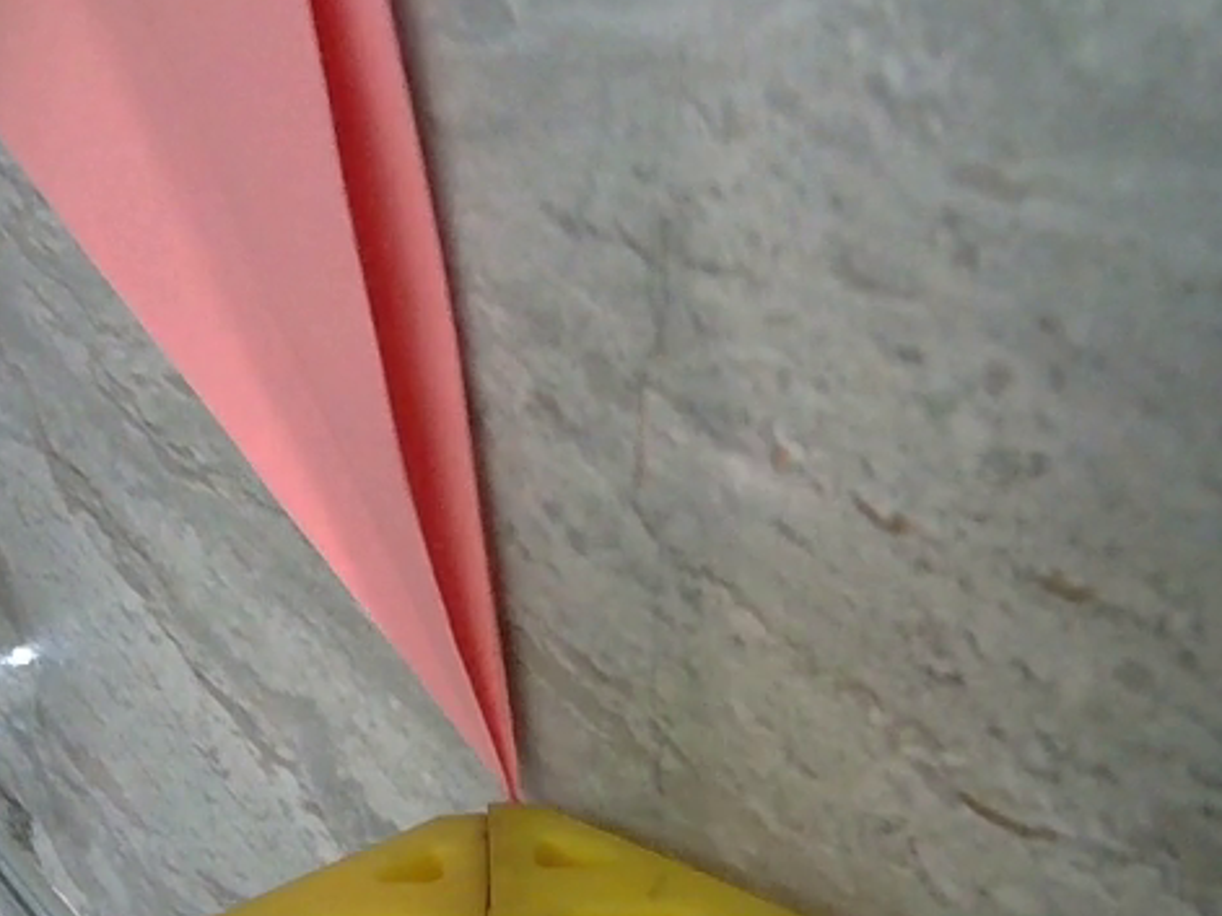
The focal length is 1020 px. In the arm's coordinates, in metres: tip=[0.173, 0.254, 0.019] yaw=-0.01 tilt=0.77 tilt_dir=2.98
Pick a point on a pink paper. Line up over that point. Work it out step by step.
Pink paper: at (167, 24)
Going straight down, the gripper lands at: (536, 827)
Offset right in the picture ~ -0.042 m
Offset up in the picture ~ 0.075 m
Picture right, in the arm's axes = (cos(yaw), sin(yaw)) = (cos(-0.01), sin(-0.01)) = (1.000, -0.010)
Picture up, in the arm's axes = (-sin(yaw), cos(yaw)) = (0.010, 1.000)
Move = offset right * picture right + offset up * picture up = -0.042 * (1.000, -0.010) + 0.075 * (0.010, 1.000) = (-0.041, 0.075) m
New position = tip + move = (0.173, 0.254) + (-0.041, 0.075) = (0.132, 0.329) m
Length of the move = sqrt((-0.041)**2 + 0.075**2) = 0.085 m
Lined up to begin with (within 0.02 m)? 0.085 >= 0.02, so no
